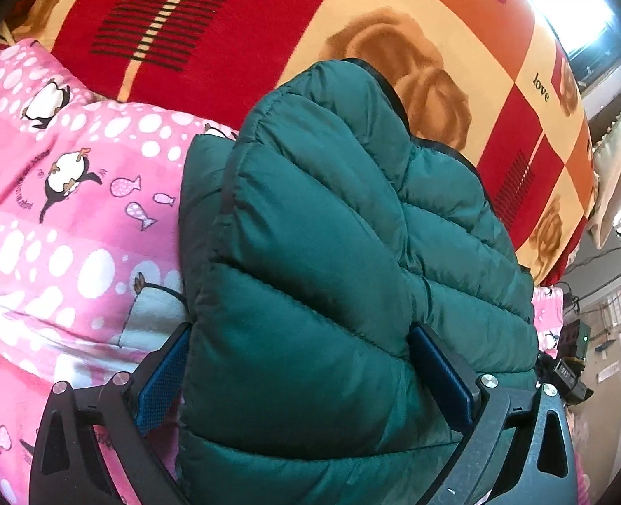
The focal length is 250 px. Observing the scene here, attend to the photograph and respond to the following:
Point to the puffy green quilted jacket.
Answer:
(328, 244)

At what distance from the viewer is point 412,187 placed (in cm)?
12.2

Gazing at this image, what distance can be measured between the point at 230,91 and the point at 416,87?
0.186 metres

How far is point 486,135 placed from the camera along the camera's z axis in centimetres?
25.3

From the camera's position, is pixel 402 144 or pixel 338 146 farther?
pixel 402 144

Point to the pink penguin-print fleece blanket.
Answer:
[60, 219]

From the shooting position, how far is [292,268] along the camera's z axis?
6.8 centimetres

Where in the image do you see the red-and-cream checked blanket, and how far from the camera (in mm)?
[233,50], 163 mm

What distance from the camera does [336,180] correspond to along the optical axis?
0.284 feet

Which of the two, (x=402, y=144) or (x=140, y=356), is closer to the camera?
(x=140, y=356)

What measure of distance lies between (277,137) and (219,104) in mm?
154

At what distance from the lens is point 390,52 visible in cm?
18.7

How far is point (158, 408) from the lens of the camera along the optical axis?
0.208 ft

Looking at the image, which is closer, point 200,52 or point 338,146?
point 338,146

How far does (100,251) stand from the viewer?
9.0 cm

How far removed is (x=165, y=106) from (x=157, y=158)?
3.13 inches

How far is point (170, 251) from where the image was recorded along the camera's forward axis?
0.368ft

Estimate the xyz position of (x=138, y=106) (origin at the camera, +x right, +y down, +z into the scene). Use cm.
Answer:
(-13.4, -11.7, 14.2)

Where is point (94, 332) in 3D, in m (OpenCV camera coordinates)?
(-0.090, 0.033, 0.074)

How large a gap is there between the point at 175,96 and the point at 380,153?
0.185 meters
